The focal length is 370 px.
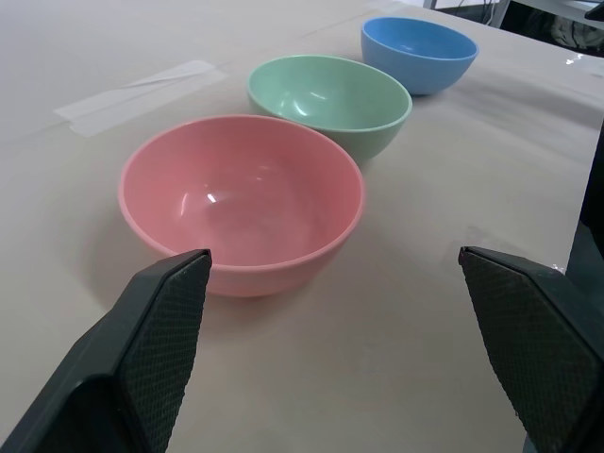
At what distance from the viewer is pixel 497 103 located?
0.44 metres

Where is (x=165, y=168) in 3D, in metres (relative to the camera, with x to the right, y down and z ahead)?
(-0.085, -0.037, 0.233)

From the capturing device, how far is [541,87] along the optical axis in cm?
49.3

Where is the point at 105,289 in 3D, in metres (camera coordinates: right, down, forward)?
(-0.112, 0.035, 0.210)

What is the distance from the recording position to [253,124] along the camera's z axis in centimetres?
25.5

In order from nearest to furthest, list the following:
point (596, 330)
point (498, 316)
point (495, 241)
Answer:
1. point (596, 330)
2. point (498, 316)
3. point (495, 241)

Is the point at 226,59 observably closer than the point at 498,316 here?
No

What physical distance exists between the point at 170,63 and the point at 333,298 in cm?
35.8

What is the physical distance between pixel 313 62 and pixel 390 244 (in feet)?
0.68

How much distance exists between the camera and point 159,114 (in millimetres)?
352

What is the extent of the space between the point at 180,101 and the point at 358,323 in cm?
28.6

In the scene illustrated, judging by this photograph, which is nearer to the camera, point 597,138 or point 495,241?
point 495,241

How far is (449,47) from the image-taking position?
453 millimetres

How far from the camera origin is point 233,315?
20.8 cm

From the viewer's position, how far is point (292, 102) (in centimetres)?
35.7

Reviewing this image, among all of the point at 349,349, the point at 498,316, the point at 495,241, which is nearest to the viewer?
the point at 498,316

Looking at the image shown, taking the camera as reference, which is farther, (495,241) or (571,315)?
(495,241)

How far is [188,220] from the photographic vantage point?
24.0 cm

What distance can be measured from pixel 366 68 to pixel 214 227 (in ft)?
0.70

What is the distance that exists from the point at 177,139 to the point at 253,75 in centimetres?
11.3

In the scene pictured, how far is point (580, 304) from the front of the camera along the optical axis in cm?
6.6

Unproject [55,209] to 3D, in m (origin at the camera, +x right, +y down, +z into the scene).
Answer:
(-0.168, -0.012, 0.250)
